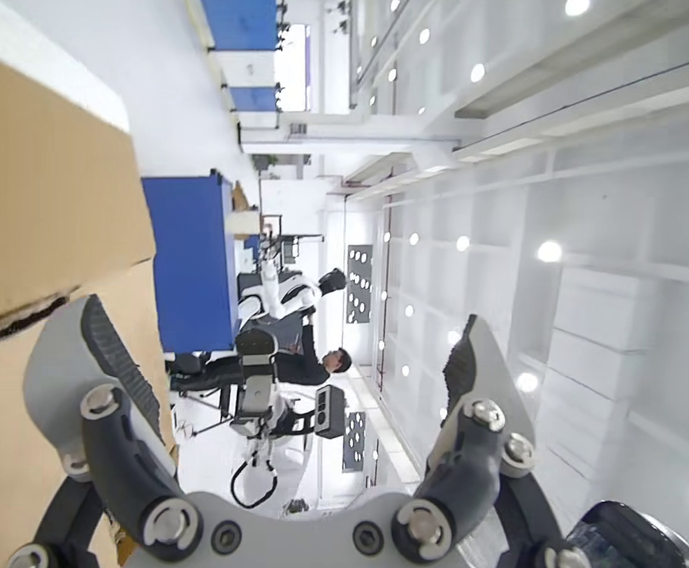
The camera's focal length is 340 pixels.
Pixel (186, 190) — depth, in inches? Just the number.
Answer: 41.2
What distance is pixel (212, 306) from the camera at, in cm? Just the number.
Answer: 115.8
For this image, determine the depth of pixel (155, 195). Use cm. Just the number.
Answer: 103.0
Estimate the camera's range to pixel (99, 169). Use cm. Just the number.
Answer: 22.7
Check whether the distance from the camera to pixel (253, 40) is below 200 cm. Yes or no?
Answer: No.
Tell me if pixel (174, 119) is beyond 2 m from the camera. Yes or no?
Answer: Yes.
